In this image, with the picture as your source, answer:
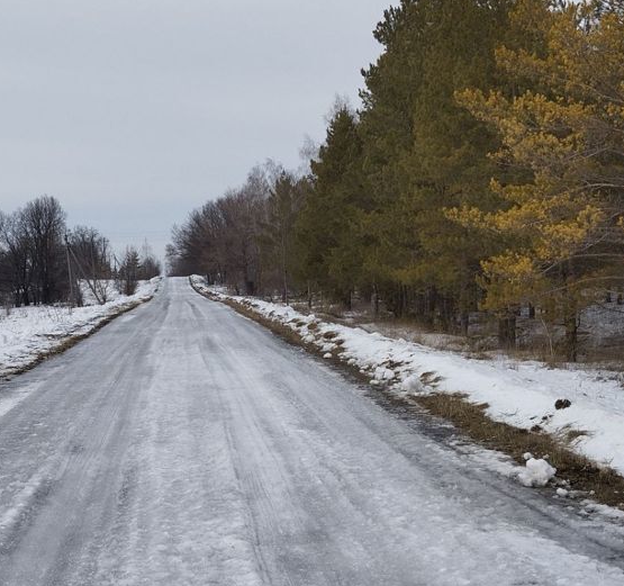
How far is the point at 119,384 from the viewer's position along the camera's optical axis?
10461mm

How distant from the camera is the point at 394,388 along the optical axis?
10.2 metres

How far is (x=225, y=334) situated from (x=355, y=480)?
14.4 m

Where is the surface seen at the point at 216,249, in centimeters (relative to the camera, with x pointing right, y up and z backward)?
(-1173, 536, -7811)

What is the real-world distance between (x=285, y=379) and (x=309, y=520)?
6.27 m

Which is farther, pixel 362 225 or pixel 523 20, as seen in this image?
pixel 362 225

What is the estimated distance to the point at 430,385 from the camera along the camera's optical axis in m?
10.0

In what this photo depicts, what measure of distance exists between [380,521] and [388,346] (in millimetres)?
9262

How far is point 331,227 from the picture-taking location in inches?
1129

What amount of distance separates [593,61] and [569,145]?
1542 millimetres

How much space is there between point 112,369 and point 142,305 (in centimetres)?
3231

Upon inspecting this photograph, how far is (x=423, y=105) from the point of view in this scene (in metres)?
17.4

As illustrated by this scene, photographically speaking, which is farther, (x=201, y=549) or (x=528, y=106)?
(x=528, y=106)

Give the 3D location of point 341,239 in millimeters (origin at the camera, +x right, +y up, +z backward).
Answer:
(1121, 2231, -26941)

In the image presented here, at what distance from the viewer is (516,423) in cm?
764

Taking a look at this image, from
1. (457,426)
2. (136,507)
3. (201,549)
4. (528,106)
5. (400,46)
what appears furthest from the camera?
(400,46)

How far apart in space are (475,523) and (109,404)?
18.6 ft

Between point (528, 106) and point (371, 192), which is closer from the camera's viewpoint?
point (528, 106)

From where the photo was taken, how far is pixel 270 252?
4368 centimetres

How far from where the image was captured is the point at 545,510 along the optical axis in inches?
196

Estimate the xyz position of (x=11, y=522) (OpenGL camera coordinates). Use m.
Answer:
(-2.09, -1.60, -4.36)

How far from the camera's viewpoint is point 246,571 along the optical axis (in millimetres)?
3684

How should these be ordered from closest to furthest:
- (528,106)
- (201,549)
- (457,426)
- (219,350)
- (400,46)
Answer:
(201,549) → (457,426) → (528,106) → (219,350) → (400,46)
